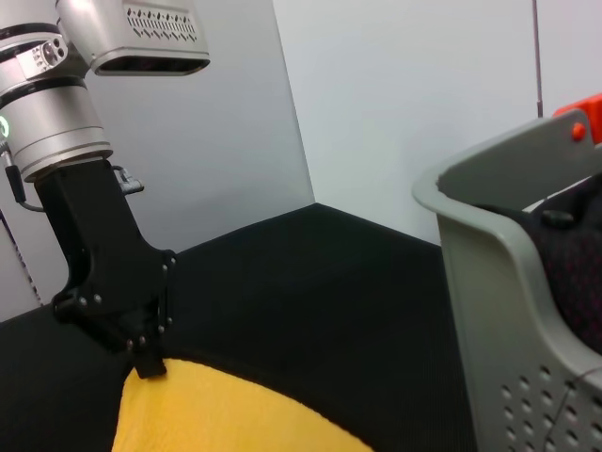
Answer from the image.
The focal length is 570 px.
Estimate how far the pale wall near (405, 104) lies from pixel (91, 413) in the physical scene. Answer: 41.9 cm
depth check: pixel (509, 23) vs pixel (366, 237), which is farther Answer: Pixel (366, 237)
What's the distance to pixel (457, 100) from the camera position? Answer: 53.3 cm
